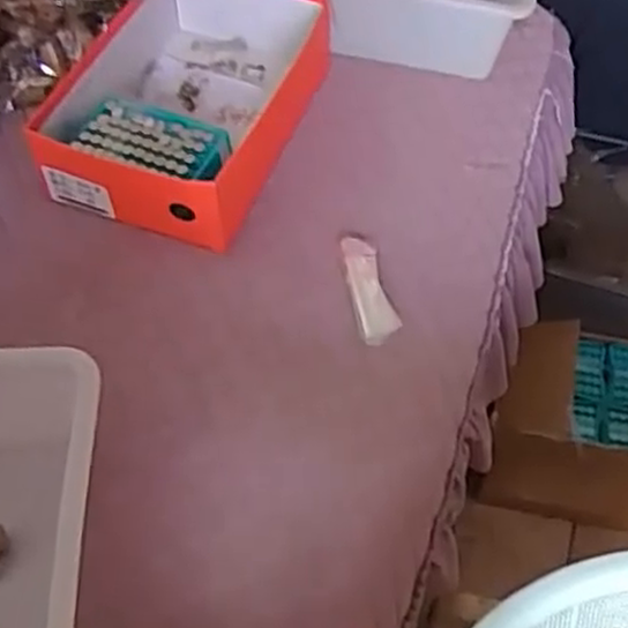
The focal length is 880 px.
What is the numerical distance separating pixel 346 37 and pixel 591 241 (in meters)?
0.593

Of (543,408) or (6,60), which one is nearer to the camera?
(6,60)

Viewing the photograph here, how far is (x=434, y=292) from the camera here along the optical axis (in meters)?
0.827

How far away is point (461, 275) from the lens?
0.845 meters

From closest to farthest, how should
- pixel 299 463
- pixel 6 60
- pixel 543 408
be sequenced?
pixel 299 463 → pixel 6 60 → pixel 543 408

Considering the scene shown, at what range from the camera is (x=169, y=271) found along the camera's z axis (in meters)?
0.819

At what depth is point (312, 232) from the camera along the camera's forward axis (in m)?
0.843

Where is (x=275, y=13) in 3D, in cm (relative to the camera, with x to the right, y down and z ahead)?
(-4.1, -32.5, 93.0)

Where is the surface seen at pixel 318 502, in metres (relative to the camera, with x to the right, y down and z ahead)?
(0.004, 0.144, 0.696)

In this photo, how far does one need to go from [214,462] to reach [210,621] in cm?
12.2

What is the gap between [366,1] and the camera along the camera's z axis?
90.3 cm

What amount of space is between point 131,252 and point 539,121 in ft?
1.625

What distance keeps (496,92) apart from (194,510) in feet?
1.931

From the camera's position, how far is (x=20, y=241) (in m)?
0.845

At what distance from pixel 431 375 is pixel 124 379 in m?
0.264

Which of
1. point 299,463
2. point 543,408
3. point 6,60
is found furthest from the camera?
point 543,408

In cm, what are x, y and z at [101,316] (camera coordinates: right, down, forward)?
(-18.7, 0.1, 79.5)

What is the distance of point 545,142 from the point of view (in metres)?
1.010

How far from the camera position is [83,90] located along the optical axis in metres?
0.841

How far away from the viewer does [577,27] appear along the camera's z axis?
45.69 inches

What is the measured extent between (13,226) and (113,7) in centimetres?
25.2
